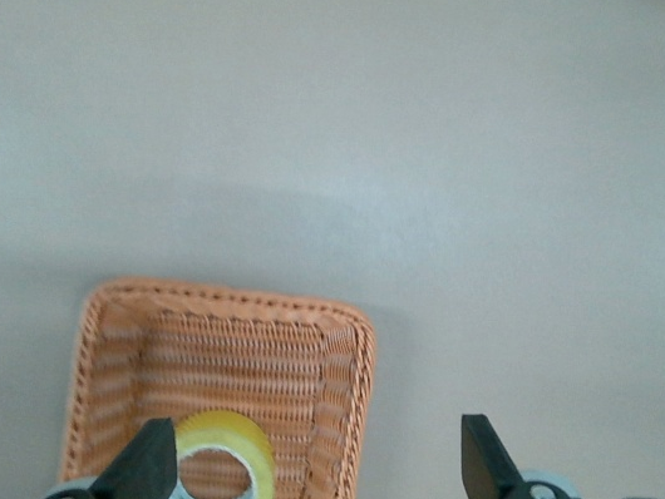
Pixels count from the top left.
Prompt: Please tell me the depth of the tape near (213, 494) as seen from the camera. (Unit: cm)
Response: Looks like 46.8 cm.

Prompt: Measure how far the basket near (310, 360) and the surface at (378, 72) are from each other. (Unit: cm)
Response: About 28.9 cm.

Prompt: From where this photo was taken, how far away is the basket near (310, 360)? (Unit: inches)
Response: The camera is 18.5 in from the basket near (310, 360).

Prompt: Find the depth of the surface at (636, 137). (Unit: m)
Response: Close to 0.499 m.

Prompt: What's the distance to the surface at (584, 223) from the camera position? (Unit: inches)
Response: 19.5 in or so.

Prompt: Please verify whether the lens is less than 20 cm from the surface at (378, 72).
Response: No.

